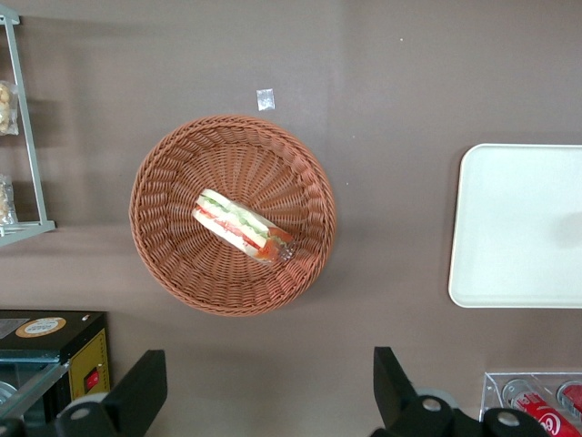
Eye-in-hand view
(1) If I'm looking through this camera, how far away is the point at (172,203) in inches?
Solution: 21.0
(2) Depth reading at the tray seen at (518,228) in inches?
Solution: 21.9
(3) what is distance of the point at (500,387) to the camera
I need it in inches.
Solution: 23.5
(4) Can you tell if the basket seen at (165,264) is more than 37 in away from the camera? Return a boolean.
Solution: false
